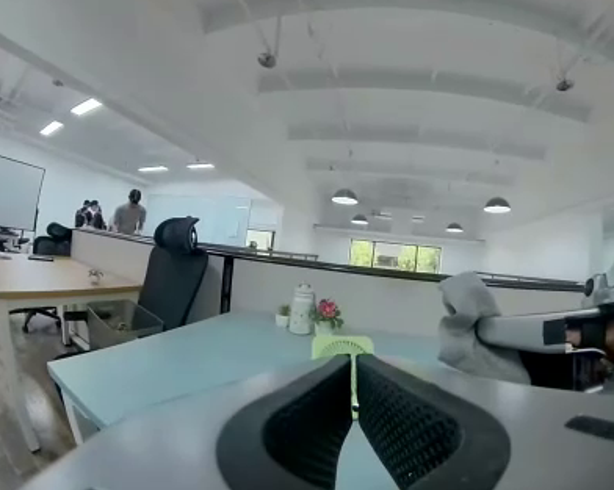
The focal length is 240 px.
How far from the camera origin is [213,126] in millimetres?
2959

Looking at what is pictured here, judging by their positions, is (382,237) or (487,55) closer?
(487,55)

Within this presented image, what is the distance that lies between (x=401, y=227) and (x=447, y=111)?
11.247 ft

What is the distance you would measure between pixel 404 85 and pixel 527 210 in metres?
4.040

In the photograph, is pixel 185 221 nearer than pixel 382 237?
Yes

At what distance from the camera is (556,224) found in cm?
303.1

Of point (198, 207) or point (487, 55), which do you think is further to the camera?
point (198, 207)

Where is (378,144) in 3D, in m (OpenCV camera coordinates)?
(1.411, -2.067, 4.429)

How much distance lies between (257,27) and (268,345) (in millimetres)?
2610

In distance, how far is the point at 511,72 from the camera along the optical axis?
6.482 ft

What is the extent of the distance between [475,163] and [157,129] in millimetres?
5691

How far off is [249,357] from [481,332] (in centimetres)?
59.5

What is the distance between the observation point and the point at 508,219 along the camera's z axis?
15.403 ft

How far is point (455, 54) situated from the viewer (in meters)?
2.097

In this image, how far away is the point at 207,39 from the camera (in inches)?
92.63

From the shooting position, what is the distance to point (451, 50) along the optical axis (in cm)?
206.4

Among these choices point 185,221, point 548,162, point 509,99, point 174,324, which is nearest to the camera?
point 174,324

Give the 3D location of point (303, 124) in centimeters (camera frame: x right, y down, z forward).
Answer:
(-13.2, -241.4, 444.4)

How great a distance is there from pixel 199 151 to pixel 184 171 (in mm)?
3009

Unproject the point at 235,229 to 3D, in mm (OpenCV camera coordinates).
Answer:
(-1658, -357, 5482)

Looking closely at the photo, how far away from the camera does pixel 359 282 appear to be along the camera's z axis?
37.52 inches

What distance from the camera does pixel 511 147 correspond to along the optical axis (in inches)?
133.98

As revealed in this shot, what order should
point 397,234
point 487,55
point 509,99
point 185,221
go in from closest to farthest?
point 185,221, point 487,55, point 509,99, point 397,234
